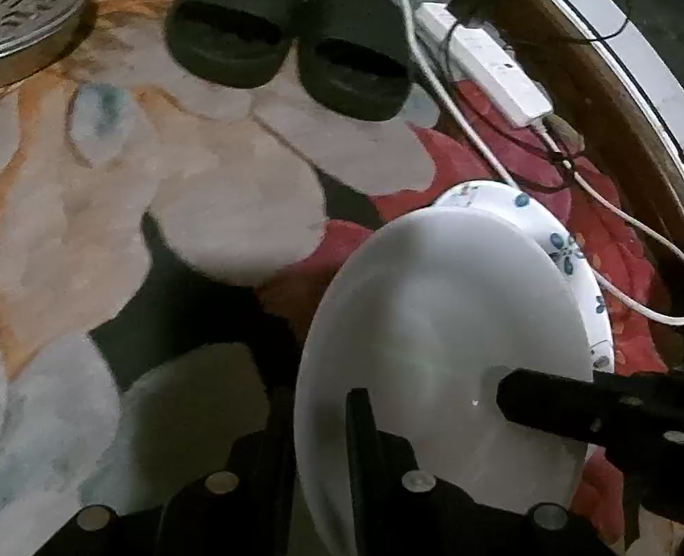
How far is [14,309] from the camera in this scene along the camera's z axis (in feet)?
0.551

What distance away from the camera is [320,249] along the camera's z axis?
25.8 centimetres

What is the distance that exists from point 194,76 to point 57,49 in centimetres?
10.7

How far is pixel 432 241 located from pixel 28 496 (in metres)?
0.205

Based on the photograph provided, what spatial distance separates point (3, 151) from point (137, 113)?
9.2cm

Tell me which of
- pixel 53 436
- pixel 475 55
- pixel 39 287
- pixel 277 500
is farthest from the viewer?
pixel 475 55

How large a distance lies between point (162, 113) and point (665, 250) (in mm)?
621

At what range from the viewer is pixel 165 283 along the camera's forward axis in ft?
0.687

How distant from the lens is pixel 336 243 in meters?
0.264

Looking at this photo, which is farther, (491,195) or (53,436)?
(491,195)

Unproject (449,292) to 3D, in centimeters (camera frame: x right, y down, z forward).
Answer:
(3.6, 0.5, 13.9)

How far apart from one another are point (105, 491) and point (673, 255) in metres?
0.667

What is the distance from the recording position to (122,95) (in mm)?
239

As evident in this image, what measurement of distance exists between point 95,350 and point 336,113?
0.773 ft

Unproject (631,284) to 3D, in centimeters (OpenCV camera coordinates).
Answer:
(34.6, 0.4, 42.8)

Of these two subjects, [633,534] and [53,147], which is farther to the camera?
[633,534]

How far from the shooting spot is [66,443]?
15.8 centimetres

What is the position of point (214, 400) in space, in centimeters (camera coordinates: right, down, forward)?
(-6.2, 6.0, 19.8)

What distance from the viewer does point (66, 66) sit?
22.8cm

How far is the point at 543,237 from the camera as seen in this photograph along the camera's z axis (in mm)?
279

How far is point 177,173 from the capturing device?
236 mm

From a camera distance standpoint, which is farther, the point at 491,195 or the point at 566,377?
the point at 491,195

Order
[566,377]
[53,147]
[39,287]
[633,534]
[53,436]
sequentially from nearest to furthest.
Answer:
[566,377] < [53,436] < [39,287] < [53,147] < [633,534]
